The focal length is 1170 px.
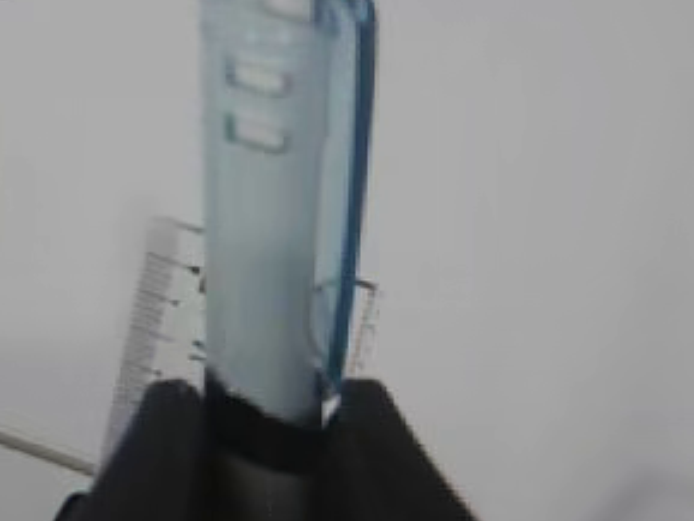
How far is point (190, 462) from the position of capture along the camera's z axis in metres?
0.099

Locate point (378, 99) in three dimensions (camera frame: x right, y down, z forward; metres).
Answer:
(0.010, -0.053, 0.388)

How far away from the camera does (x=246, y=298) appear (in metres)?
0.104

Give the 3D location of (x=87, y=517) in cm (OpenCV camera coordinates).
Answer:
(-2.0, 1.9, 9.0)

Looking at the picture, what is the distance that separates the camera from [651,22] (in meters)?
0.434

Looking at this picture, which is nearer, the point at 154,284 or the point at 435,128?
the point at 154,284

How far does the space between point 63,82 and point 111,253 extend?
77 mm

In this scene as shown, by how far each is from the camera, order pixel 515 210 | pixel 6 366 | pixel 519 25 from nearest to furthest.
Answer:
pixel 6 366 < pixel 515 210 < pixel 519 25

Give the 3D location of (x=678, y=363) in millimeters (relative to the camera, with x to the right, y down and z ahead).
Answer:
(88, 27, 327)

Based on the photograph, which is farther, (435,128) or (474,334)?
(435,128)

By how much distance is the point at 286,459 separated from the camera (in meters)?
0.108

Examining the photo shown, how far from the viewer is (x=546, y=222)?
1.173 ft

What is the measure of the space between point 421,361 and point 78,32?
0.566 ft

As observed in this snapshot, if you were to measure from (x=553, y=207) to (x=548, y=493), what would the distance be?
100mm

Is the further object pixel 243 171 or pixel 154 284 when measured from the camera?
pixel 154 284

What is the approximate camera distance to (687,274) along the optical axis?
349 millimetres

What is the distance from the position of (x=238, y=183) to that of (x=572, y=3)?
36.1 cm

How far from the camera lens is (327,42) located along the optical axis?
3.81 inches

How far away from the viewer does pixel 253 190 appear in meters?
0.100

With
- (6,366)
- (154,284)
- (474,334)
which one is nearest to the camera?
(154,284)

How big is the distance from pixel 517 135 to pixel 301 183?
0.291m

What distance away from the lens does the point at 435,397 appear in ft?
1.015

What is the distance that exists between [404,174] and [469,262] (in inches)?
1.56
